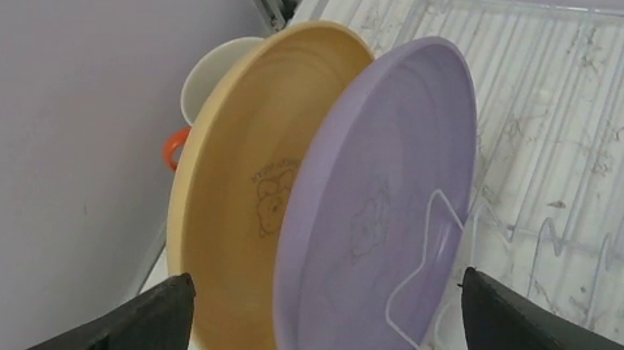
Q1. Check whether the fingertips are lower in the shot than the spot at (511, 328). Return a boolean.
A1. False

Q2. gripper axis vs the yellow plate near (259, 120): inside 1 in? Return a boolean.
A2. False

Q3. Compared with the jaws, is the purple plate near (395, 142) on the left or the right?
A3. right

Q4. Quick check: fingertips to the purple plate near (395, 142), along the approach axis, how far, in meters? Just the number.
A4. 0.108

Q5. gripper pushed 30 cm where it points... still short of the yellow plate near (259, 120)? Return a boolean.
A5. False

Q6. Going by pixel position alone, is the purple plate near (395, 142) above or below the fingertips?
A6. Above

